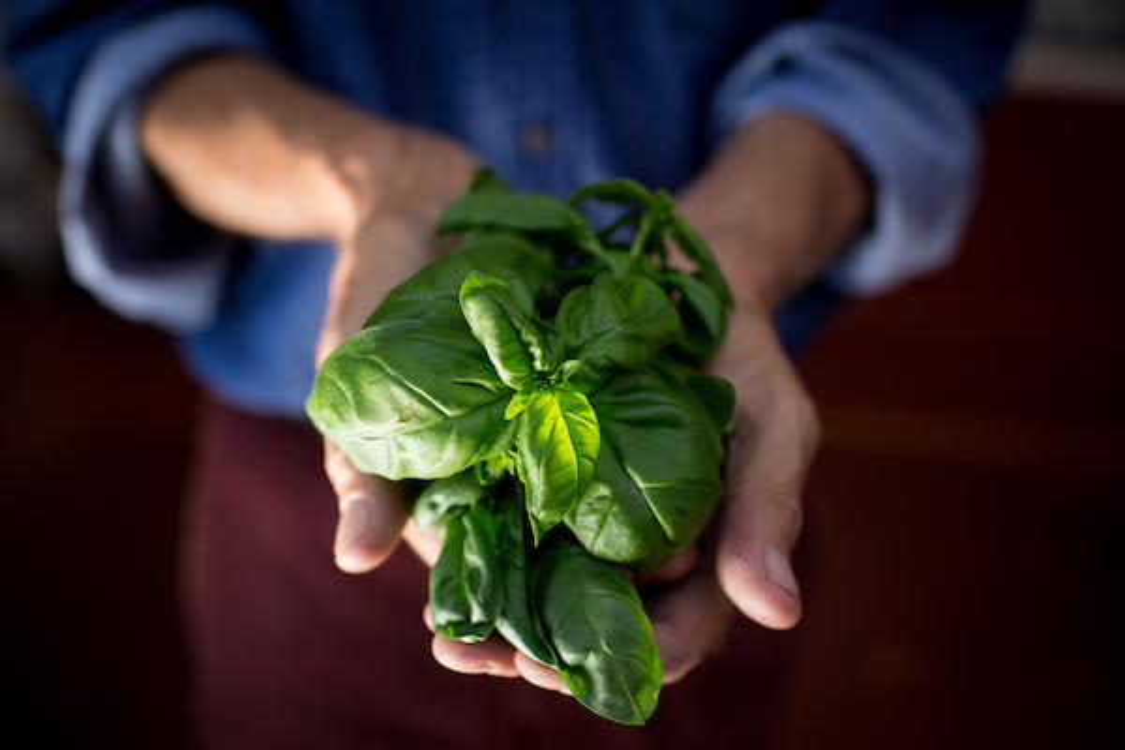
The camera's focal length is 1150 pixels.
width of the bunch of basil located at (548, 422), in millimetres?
I'd say 132 millimetres.
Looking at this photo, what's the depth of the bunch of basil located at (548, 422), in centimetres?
About 36.6 centimetres.
